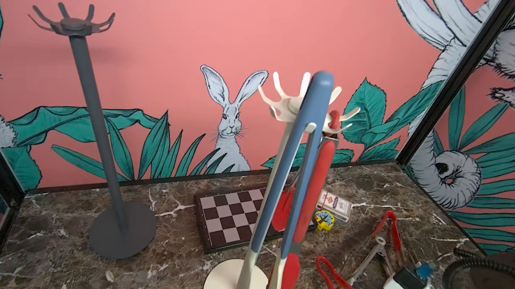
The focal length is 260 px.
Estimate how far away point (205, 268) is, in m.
0.536
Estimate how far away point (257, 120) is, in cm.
70.1
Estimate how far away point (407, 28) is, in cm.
64.4
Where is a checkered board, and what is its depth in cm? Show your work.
Position in the image: (228, 210)
Edge pixels: (229, 191), (238, 246)
Span in pixels = √((238 − 229)² + (246 − 191)²) = 56 px
Actual span ≈ 13.8 cm
Distance from the camera = focal length × actual span ÷ span in pixels = 260 × 13.8 ÷ 56 = 64.1 cm
